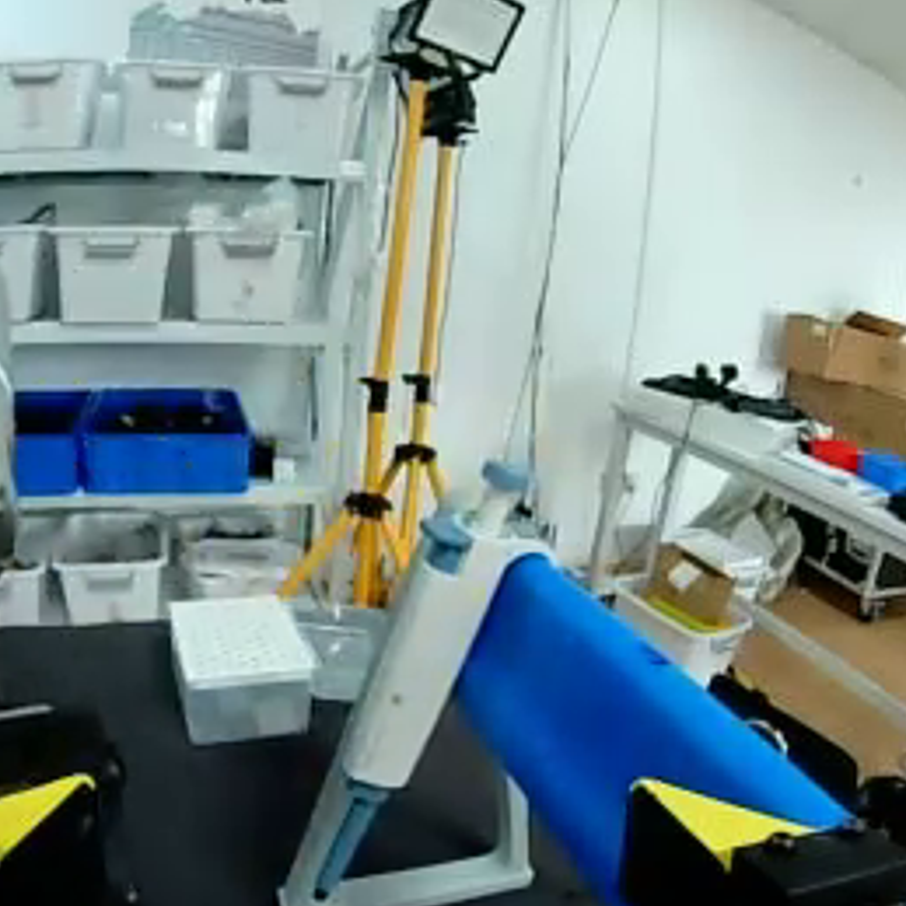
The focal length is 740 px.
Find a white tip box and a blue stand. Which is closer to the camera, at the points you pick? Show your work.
White tip box: at (243, 669), depth ~ 56.1 cm
Blue stand: at (494, 876), depth ~ 43.7 cm
Depths: 43.7 < 56.1
Answer: blue stand
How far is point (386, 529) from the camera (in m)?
1.876
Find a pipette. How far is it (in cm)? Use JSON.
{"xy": [407, 697], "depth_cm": 29.2}
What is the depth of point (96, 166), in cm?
148.2
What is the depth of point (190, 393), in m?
2.238
